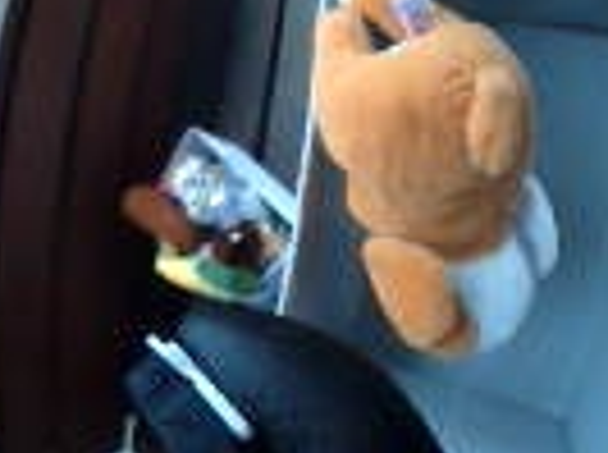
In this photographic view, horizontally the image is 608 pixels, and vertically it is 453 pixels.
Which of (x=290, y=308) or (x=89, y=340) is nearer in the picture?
(x=290, y=308)

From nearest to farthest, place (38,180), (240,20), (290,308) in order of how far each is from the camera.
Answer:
(290,308) < (38,180) < (240,20)

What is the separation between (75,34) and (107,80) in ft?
0.458

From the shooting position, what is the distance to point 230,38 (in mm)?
880

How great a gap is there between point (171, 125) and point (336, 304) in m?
0.798

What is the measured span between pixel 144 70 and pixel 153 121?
13.9cm

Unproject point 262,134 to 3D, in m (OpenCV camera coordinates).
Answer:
(-0.091, -0.218, 0.844)

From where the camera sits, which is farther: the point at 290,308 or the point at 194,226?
the point at 194,226

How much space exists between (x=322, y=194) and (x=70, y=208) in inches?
27.49

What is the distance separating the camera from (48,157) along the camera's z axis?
2.071 feet

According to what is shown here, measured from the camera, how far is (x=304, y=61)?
0.800 meters

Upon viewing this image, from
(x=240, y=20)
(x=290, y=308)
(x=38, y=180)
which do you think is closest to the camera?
(x=290, y=308)

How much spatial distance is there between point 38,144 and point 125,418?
916mm

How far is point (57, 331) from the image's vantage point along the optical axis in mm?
726

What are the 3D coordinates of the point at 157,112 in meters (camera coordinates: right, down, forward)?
(-0.374, -0.310, 0.863)

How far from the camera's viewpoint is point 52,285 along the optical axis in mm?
696

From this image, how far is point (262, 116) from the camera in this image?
85.0 cm

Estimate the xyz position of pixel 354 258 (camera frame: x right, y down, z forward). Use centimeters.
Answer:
(4.1, 2.6, 30.6)

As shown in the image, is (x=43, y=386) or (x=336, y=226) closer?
(x=336, y=226)

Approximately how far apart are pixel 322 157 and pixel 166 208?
20.94 inches

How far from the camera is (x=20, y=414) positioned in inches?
26.37

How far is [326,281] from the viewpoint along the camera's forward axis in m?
0.285

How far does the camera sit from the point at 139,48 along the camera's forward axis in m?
0.773
